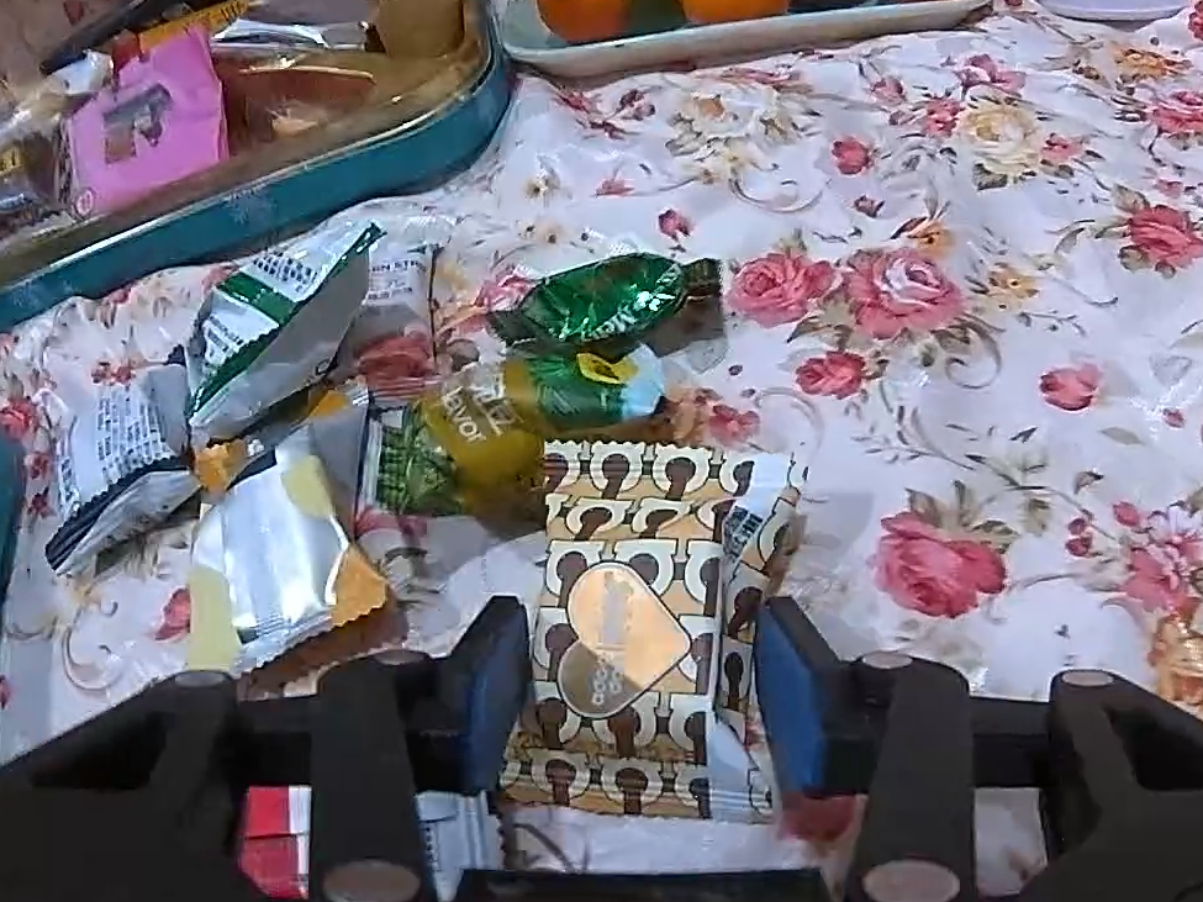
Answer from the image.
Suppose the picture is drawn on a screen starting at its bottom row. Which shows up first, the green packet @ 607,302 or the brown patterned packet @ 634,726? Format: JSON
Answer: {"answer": "the brown patterned packet"}
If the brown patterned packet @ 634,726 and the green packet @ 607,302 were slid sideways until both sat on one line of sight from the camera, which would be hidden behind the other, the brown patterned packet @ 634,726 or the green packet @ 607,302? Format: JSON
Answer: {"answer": "the green packet"}
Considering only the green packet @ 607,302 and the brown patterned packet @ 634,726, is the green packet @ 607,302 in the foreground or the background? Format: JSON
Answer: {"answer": "the background"}
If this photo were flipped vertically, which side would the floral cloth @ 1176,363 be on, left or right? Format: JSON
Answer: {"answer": "right"}
